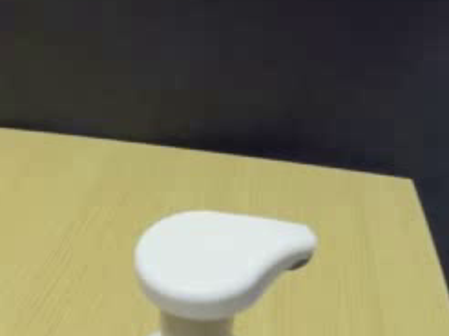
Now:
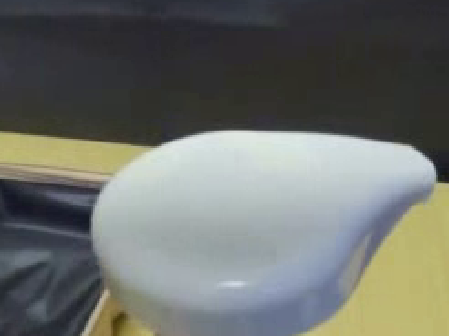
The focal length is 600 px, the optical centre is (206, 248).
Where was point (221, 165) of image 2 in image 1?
moved
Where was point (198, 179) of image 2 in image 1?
moved
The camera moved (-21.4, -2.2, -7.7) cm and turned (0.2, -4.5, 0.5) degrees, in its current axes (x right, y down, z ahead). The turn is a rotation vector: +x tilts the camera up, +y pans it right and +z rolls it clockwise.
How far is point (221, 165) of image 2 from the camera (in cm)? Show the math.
Match in image 1: it moved, so can't triangulate
Estimated depth ≈ 8.9 cm
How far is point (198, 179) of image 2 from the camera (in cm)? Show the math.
Match in image 1: it moved, so can't triangulate
Estimated depth ≈ 8.7 cm
